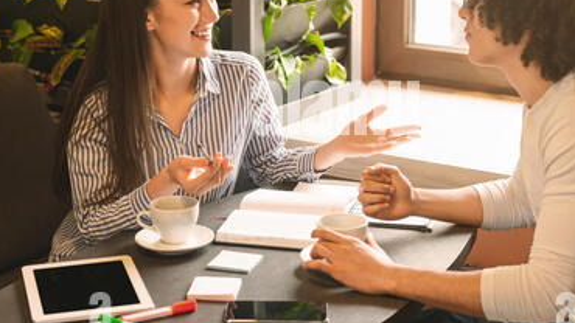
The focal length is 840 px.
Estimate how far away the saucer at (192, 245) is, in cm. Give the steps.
Opposite edges: (135, 243), (214, 238)
Actual size ~ 14.0 cm
Size in pixels = sqrt((214 - 135)**2 + (243 - 238)**2) = 79 px
Depth = focal length * actual size / size in pixels = 840 * 14.0 / 79 = 148.9 cm
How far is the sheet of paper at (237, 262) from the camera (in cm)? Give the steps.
Opposite edges: (205, 268), (263, 255)
Actual size ~ 10.0 cm
Size in pixels = sqrt((263 - 205)**2 + (268 - 255)**2) = 59 px
Depth = focal length * actual size / size in pixels = 840 * 10.0 / 59 = 142.4 cm
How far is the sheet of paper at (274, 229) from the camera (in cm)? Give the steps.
Opposite edges: (215, 232), (312, 240)
Actual size ~ 17.7 cm
Size in pixels = sqrt((312 - 215)**2 + (240 - 232)**2) = 97 px
Depth = focal length * actual size / size in pixels = 840 * 17.7 / 97 = 153.3 cm
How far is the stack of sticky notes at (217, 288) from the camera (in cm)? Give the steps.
Opposite edges: (188, 288), (240, 290)
Actual size ~ 8.0 cm
Size in pixels = sqrt((240 - 188)**2 + (290 - 288)**2) = 52 px
Depth = focal length * actual size / size in pixels = 840 * 8.0 / 52 = 129.2 cm
